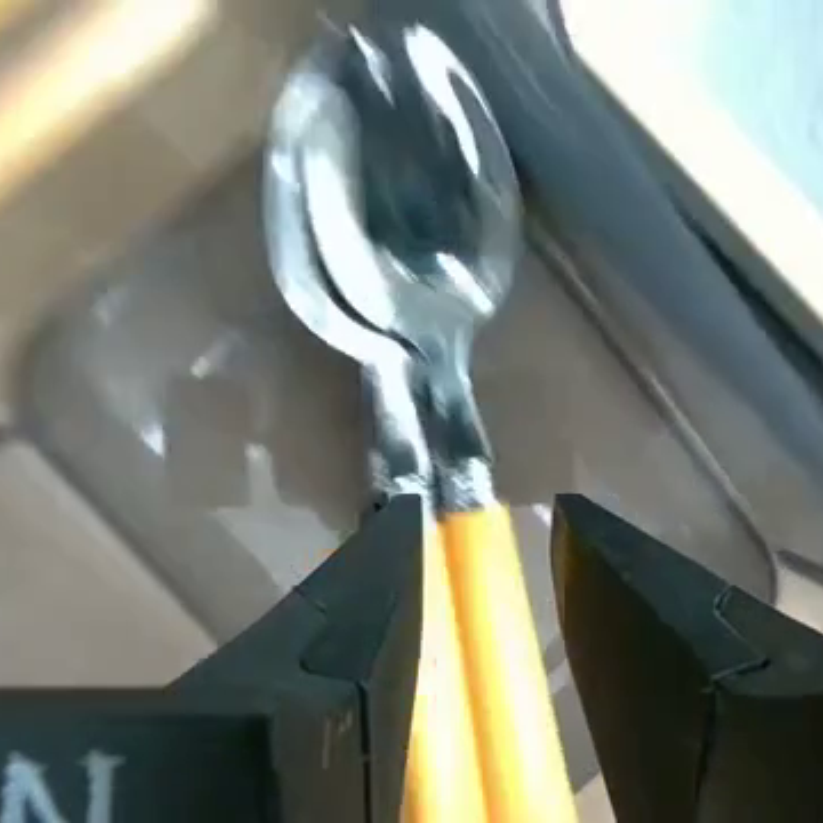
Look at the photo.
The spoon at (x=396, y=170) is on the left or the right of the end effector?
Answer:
Left.
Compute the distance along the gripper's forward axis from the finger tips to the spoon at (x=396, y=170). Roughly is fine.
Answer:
2 inches.
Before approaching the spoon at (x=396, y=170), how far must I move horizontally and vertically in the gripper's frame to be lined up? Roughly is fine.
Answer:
Left 1 inch, then up 2 inches.
